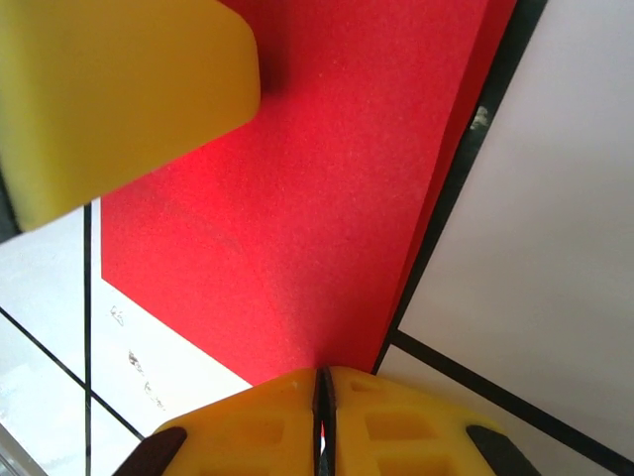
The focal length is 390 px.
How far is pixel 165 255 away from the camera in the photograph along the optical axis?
11.0 cm

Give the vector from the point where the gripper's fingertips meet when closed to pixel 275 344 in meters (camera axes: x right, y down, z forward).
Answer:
(-0.012, -0.009, 0.005)

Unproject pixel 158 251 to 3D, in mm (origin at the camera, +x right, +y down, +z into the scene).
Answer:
(-45, 3, 111)

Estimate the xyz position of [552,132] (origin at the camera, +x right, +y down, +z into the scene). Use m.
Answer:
(0.035, -0.016, 0.058)

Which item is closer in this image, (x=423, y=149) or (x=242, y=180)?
(x=423, y=149)

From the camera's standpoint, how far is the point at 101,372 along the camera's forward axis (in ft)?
0.49

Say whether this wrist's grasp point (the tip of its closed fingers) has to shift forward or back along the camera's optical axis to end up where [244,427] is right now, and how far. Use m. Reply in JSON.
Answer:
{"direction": "back", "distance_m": 0.023}

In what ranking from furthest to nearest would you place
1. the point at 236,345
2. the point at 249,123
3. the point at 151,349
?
the point at 151,349 → the point at 236,345 → the point at 249,123

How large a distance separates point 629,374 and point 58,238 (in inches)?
6.39

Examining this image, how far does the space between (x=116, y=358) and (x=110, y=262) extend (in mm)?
40

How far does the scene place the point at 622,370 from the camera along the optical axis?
0.06 meters

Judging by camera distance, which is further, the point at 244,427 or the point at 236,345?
the point at 236,345

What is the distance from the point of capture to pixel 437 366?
0.256ft

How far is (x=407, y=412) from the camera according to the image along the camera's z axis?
0.231ft

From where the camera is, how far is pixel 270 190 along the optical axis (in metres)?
0.08

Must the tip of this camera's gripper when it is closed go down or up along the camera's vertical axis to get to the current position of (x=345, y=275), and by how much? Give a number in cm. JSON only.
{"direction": "up", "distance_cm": 2.8}

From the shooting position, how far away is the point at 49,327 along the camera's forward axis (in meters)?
0.16

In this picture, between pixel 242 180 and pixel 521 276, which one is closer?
pixel 521 276

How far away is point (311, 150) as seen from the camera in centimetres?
7.6

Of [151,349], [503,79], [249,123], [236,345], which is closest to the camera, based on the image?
[503,79]

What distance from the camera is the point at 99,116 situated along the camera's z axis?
4.6 centimetres

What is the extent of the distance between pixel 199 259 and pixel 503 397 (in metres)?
0.08

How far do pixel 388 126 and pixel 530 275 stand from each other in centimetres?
3.4

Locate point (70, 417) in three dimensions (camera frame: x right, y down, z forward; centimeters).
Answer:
(-11.3, 8.1, 17.9)

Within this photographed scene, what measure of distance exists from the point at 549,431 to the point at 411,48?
0.234ft

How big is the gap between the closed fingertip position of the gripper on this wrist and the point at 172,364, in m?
0.06
